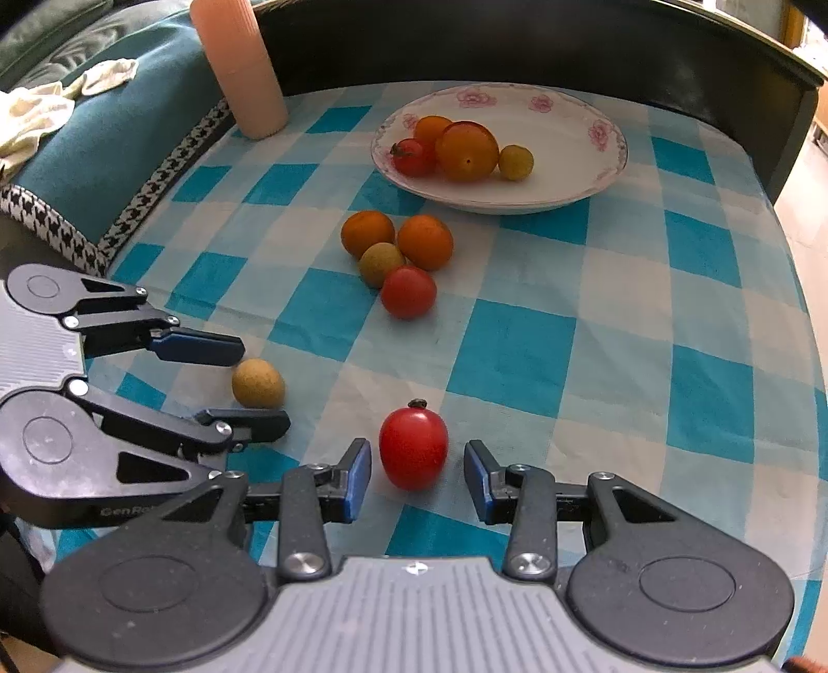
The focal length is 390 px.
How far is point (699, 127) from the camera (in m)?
0.250
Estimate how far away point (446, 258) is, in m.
0.211
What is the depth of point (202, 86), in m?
0.308
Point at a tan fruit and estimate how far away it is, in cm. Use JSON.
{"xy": [257, 383], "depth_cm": 18.4}
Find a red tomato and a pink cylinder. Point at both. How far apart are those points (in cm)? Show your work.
Red tomato: pixel (413, 448), depth ≈ 13.6 cm
Pink cylinder: pixel (238, 68), depth ≈ 26.8 cm
Difference in the image plane ≈ 36.3 cm
Depth difference = 26.8 - 13.6 = 13.2 cm
Straight-line distance = √(difference in the image plane² + depth difference²) = √(36.3² + 13.2²) = 38.6 cm
